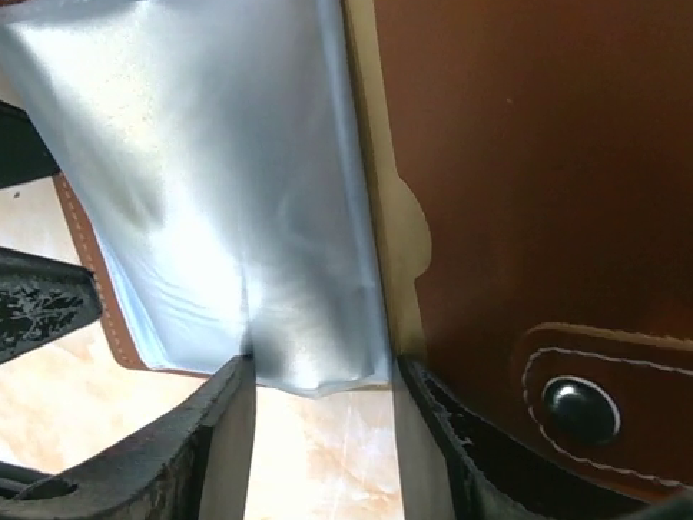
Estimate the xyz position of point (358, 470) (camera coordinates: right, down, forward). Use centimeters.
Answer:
(0.3, 6.1, 17.6)

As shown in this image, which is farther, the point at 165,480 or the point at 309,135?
the point at 309,135

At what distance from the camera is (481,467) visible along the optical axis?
81 mm

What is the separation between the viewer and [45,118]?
0.13 metres

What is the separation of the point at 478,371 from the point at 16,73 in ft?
0.38

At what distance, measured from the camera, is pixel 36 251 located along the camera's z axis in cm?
17.8

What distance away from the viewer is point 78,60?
12.2 cm

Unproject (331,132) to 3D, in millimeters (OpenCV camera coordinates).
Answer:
(-3, -24, 120)

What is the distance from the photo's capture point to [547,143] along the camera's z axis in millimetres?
102

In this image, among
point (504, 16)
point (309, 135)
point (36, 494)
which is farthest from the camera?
point (309, 135)

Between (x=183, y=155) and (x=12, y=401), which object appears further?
(x=12, y=401)

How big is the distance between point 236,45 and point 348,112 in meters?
0.02

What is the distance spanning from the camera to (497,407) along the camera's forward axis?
12.8 cm

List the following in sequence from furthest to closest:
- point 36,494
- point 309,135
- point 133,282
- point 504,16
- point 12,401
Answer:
1. point 12,401
2. point 133,282
3. point 309,135
4. point 504,16
5. point 36,494

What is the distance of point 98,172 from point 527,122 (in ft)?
0.30

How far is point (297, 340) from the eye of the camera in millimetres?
144

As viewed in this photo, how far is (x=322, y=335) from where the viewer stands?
14.3 cm

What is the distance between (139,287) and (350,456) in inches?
2.95

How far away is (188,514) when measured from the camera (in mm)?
75

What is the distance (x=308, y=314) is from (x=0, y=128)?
0.264 ft

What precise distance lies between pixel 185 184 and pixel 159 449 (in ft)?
0.20

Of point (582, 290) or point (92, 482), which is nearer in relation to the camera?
point (92, 482)

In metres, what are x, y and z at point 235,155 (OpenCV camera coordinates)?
(-0.022, -0.021, 0.125)
